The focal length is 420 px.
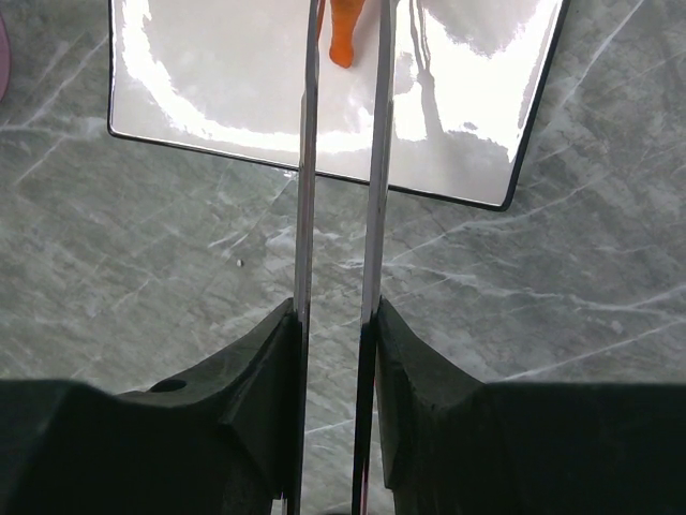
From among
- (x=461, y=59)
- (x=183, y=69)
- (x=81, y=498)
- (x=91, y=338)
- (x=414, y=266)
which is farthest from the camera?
(x=91, y=338)

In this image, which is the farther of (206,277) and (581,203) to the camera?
(206,277)

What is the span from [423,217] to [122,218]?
196 mm

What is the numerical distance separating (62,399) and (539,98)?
20.7 cm

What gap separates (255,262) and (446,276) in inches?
4.72

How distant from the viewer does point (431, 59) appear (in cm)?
19.6

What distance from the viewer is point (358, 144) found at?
0.215 meters

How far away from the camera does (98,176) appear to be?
0.883 feet

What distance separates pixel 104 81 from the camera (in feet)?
0.801

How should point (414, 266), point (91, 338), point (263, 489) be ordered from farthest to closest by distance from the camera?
point (91, 338)
point (414, 266)
point (263, 489)

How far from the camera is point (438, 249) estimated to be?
245 mm

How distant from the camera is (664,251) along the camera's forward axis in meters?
0.223

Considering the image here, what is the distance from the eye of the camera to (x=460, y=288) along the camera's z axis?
0.252 m

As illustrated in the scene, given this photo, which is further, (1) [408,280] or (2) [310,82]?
(1) [408,280]

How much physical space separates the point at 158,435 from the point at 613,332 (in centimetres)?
26.8

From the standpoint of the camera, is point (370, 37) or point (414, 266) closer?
point (370, 37)

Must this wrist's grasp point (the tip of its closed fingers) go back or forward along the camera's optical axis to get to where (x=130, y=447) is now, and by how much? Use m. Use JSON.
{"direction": "back", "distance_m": 0.113}

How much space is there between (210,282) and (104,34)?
0.514 feet

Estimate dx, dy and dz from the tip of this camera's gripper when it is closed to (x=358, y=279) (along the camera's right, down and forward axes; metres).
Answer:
(0.010, -0.004, 0.113)

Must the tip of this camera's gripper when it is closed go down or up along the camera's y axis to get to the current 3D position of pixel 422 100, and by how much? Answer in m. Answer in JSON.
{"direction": "up", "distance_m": 0.093}

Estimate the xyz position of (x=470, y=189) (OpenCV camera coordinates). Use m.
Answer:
(0.057, -0.032, 0.204)

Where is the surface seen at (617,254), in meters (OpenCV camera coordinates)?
(0.145, 0.000, 0.228)

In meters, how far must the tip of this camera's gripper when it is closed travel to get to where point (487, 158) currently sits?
0.107

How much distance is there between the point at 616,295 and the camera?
0.236 m

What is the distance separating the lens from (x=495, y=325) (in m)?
0.257

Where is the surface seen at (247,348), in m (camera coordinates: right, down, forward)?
(-0.024, 0.021, 0.097)

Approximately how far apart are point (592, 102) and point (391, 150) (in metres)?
0.099
